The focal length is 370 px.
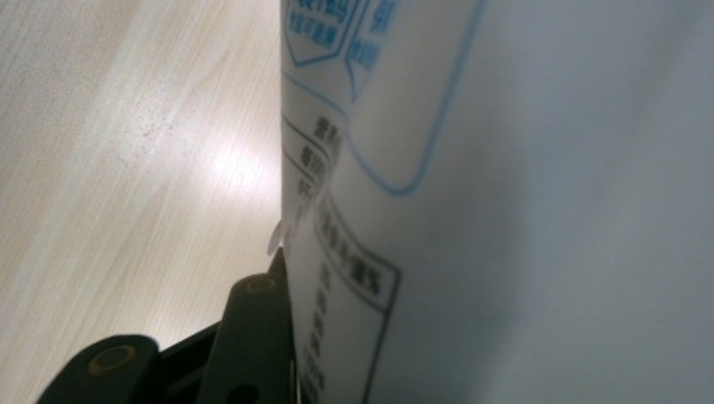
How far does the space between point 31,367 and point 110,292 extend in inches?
1.76

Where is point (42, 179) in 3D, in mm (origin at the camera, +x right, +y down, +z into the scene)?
(-116, -8, 135)

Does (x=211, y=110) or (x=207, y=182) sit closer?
(x=211, y=110)

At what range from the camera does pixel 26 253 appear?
141mm

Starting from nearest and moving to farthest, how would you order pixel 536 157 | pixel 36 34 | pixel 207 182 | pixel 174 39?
pixel 536 157 < pixel 36 34 < pixel 174 39 < pixel 207 182

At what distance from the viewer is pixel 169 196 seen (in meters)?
0.22

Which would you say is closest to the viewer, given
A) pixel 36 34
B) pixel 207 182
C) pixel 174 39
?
pixel 36 34

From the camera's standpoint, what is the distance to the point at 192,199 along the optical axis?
9.79 inches

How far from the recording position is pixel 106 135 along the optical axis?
0.15 m

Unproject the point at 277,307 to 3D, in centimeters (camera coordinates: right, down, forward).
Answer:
(-1.7, 2.2, 7.7)

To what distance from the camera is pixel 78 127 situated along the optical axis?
14.0 centimetres

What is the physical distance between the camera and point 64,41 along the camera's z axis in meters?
0.12

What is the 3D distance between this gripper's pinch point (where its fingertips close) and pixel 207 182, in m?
0.19

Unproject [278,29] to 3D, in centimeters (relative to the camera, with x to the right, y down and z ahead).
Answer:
(-5.6, -12.5, 26.4)

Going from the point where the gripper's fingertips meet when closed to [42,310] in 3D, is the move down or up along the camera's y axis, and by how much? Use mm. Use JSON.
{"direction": "down", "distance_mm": 42}

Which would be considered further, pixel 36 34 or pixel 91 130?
pixel 91 130

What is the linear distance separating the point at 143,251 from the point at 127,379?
0.18 meters

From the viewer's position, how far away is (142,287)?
0.760 feet

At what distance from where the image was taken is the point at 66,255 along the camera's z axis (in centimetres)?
16.0

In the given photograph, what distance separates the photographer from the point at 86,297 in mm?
185

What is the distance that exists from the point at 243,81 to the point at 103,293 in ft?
0.50

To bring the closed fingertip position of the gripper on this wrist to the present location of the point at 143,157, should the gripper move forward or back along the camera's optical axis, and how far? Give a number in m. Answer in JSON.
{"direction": "forward", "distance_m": 0.071}

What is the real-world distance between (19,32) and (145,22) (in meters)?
0.05

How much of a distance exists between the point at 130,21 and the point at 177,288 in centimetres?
20.2

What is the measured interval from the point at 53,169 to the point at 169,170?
0.07 m

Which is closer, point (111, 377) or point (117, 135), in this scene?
point (111, 377)

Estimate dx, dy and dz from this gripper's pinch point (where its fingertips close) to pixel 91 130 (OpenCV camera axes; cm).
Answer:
(-11.5, -3.5, 3.4)
